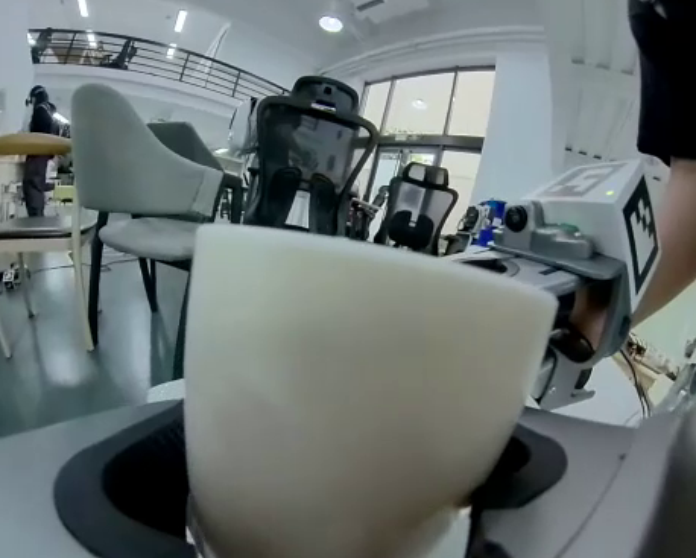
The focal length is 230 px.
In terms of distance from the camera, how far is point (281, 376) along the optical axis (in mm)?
62

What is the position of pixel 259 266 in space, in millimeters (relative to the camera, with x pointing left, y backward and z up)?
(25, -62, 4)

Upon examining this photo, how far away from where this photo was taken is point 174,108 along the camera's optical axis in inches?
133.96

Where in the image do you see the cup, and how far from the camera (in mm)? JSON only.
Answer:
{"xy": [350, 409], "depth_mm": 62}

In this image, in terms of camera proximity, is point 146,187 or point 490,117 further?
point 490,117

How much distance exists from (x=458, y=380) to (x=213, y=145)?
6.02 m

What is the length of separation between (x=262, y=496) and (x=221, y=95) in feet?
19.89

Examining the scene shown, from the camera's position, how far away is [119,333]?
2.089ft

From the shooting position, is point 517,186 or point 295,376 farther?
point 517,186

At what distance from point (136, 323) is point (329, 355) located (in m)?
1.12

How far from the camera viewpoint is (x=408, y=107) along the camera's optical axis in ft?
14.60

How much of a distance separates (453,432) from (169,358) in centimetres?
90.8

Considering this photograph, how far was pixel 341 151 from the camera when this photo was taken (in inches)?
37.06

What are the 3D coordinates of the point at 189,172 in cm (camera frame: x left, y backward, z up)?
(33.8, -40.8, 23.4)

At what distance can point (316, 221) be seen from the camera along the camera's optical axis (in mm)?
1023

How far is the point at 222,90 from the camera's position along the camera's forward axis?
12.614 feet

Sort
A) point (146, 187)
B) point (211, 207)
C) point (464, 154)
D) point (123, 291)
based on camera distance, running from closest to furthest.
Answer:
point (146, 187)
point (211, 207)
point (123, 291)
point (464, 154)

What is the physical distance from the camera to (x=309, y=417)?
0.203ft
